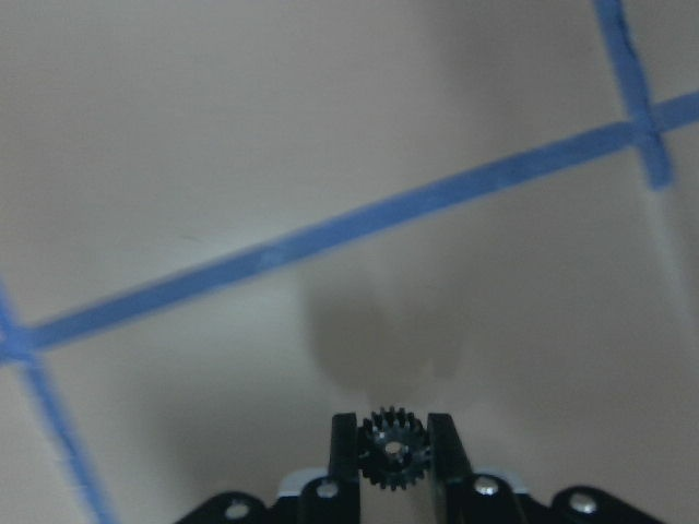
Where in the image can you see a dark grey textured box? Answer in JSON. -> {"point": null}
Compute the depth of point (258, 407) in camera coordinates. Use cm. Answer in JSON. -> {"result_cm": 18.9}
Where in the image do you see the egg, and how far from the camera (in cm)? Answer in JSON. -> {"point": null, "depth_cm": null}
